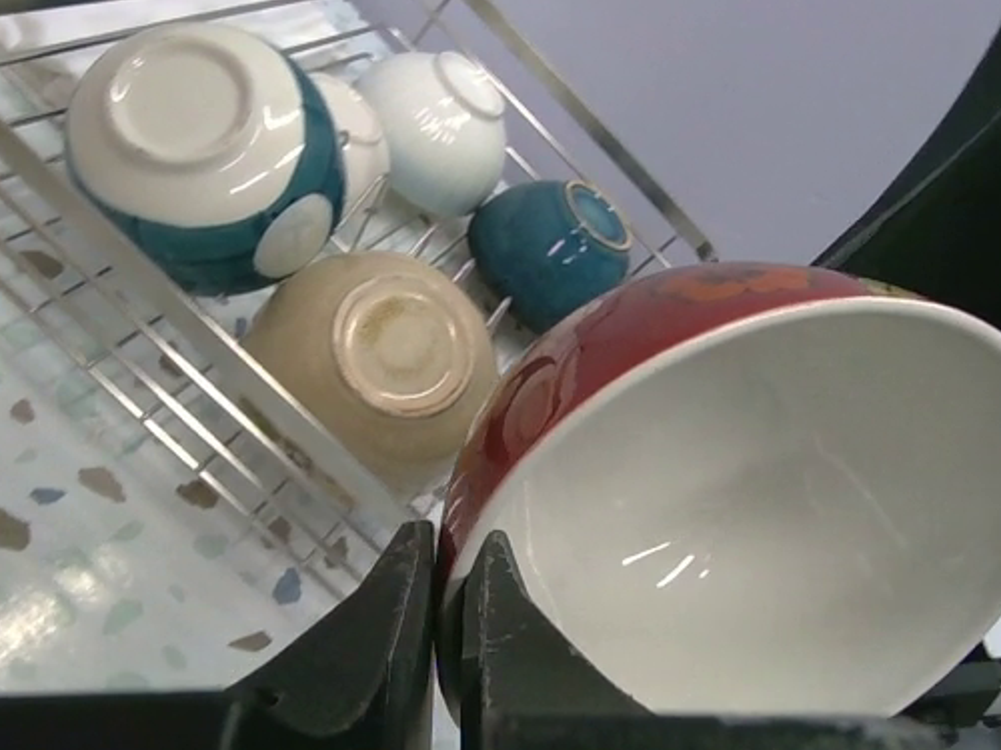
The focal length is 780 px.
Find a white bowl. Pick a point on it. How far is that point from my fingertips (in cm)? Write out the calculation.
Where the fingertips would meet: at (456, 547), depth ≈ 14.8 cm
White bowl: at (439, 107), depth ≈ 48.7 cm
Ahead = object depth - fingertip depth = 48.7 - 14.8 = 33.9 cm
Right of the fingertips ≈ -2.9 cm
Down from the fingertips ≈ -22.0 cm
Straight-line distance = √(ahead² + right² + down²) = √(33.9² + (-2.9)² + (-22.0)²) = 40.5 cm
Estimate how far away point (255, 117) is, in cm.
29.8
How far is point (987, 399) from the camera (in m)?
0.132
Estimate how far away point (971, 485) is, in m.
0.149
